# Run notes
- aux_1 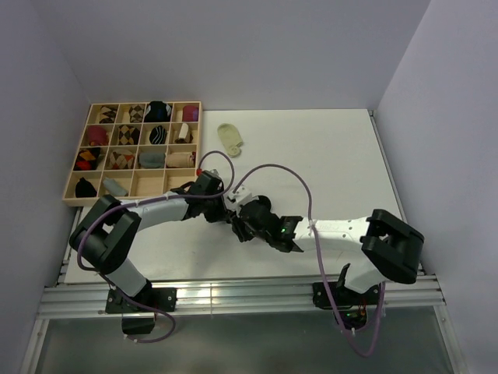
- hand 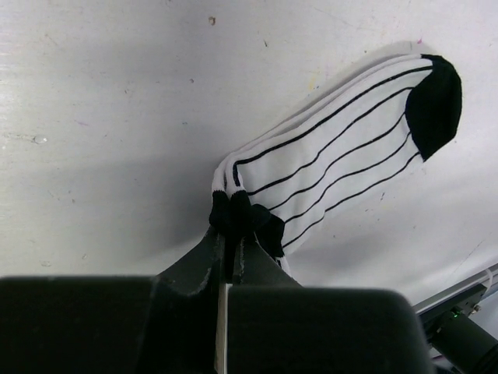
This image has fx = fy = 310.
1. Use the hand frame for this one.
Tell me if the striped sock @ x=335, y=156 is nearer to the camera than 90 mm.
no
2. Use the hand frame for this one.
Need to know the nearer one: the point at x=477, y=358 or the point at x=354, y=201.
the point at x=354, y=201
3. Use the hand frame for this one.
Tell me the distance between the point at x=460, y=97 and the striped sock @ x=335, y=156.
roughly 92 mm
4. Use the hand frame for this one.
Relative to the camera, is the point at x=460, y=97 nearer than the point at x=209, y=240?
no
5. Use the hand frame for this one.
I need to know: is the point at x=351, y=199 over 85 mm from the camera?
yes
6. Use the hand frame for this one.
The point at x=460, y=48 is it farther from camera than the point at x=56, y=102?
yes
